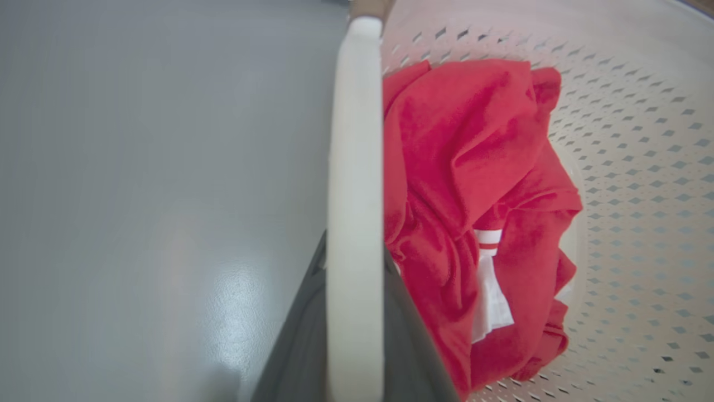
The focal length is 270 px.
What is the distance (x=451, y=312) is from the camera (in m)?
0.15

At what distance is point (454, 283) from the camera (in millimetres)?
151
